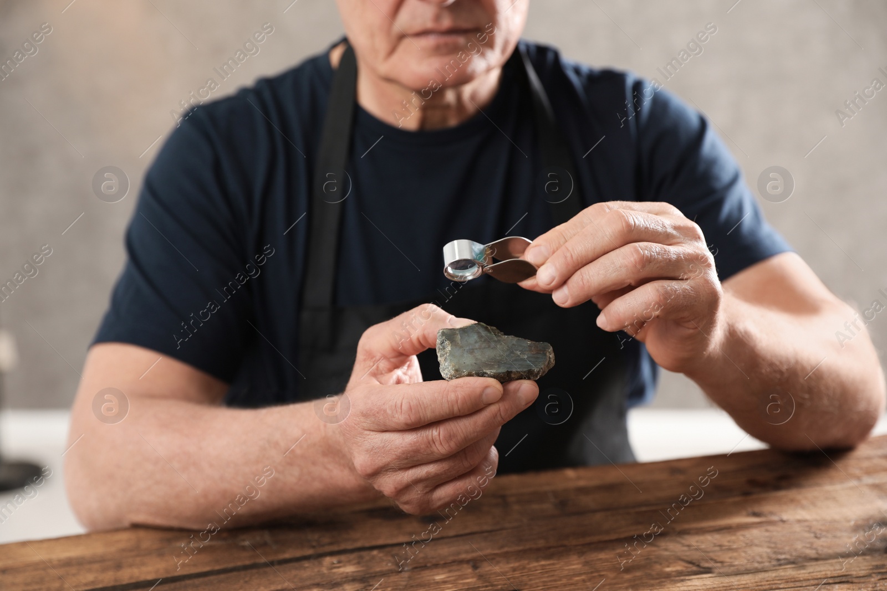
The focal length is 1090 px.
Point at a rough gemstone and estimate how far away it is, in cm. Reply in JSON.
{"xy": [490, 354], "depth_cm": 65.3}
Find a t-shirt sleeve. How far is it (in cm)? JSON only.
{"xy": [184, 258], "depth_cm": 85.3}
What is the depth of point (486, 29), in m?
0.81
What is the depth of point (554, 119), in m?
0.91
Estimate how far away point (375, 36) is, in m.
0.82
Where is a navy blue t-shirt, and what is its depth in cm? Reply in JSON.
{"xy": [393, 206], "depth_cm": 87.8}
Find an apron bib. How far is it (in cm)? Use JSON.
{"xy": [487, 301], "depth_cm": 81.8}
